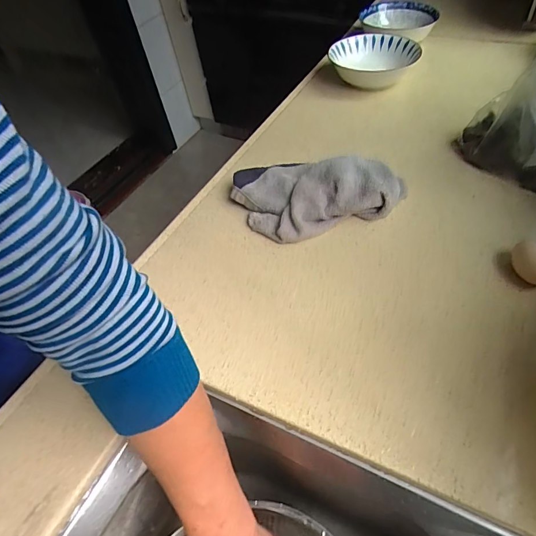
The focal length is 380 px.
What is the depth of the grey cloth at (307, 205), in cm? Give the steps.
Endpoints: (232, 201), (401, 178)
True size ≈ 23.7 cm
Apparent size = √((401 - 232)² + (201 - 178)²) = 171 px
Distance from the camera = focal length · true size / apparent size = 380 · 23.7 / 171 = 52.7 cm
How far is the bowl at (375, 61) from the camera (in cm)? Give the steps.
Endpoints: (327, 54), (422, 54)
True size ≈ 19.1 cm
Apparent size = 422 - 327 = 95 px
Distance from the camera = focal length · true size / apparent size = 380 · 19.1 / 95 = 76.4 cm
